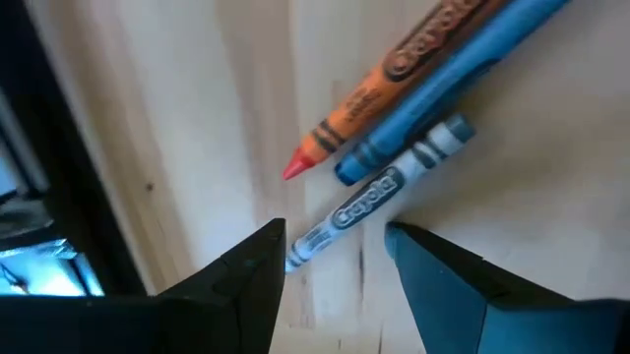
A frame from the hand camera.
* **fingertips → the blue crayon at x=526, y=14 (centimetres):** 8
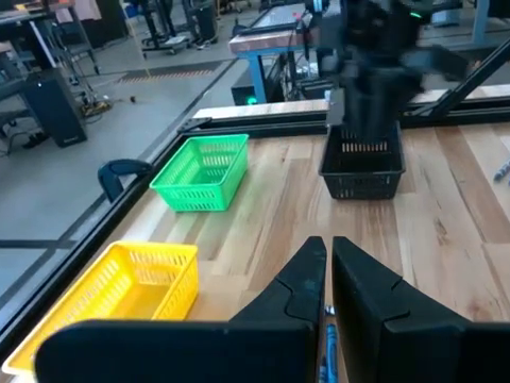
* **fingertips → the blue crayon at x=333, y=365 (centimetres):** 23
